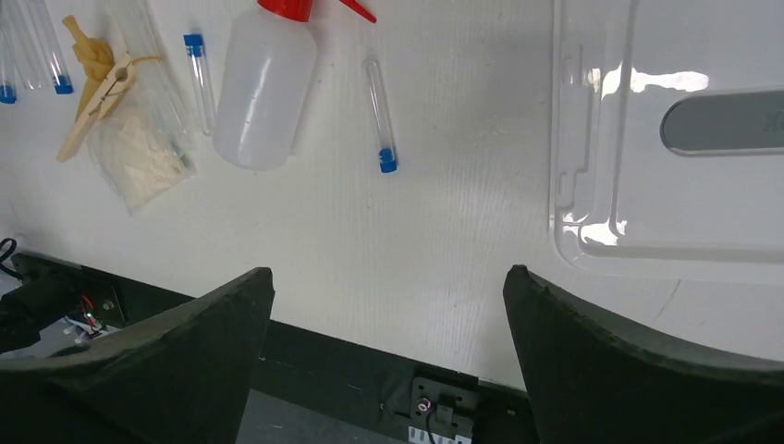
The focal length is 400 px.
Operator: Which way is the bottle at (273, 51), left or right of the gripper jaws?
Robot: left
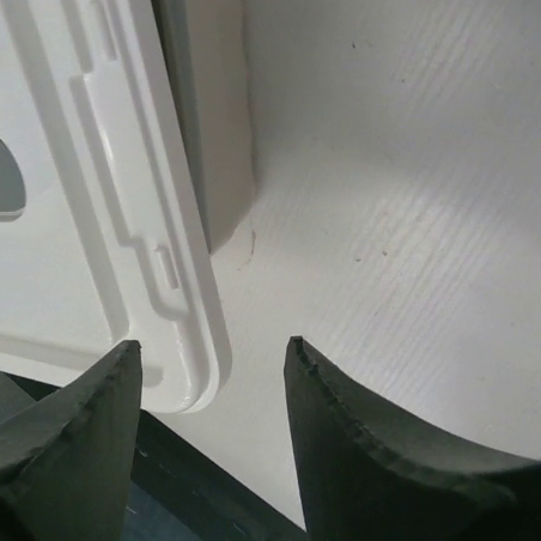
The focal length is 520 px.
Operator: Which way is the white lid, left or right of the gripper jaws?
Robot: left
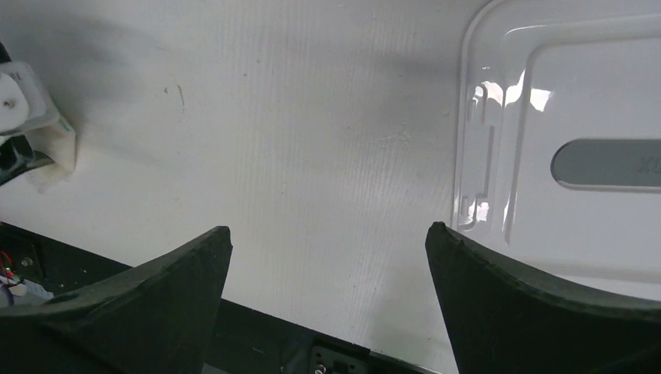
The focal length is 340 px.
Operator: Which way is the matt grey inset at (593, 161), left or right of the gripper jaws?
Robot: right
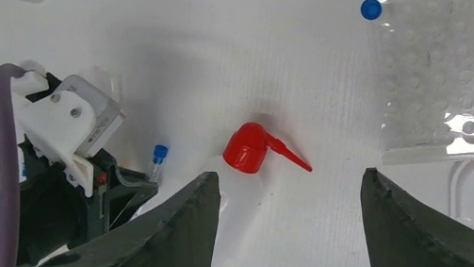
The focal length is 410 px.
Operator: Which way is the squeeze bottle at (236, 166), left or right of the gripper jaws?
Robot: left
